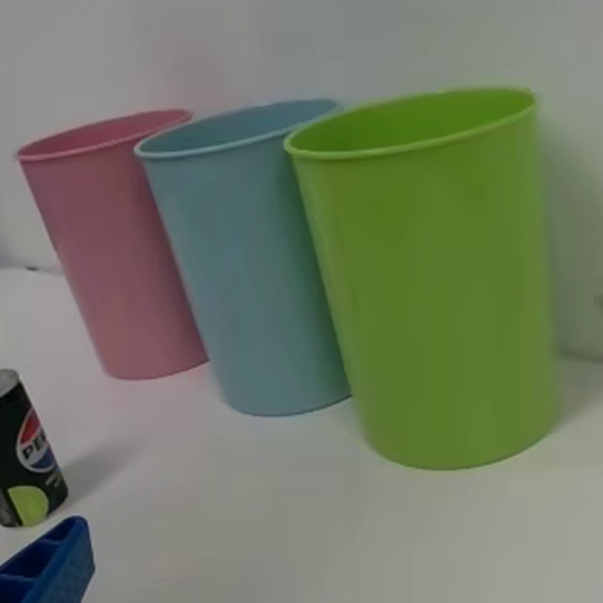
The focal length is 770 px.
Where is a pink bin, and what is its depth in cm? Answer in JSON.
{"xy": [115, 240], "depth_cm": 65.9}
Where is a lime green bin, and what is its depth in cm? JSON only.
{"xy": [434, 271], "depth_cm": 45.0}
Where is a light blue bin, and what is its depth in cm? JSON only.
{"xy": [257, 255], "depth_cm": 55.3}
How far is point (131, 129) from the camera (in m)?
0.760
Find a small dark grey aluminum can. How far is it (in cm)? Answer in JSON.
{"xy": [4, 444], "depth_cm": 51.8}
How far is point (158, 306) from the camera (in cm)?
69.3
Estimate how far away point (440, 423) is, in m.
0.500
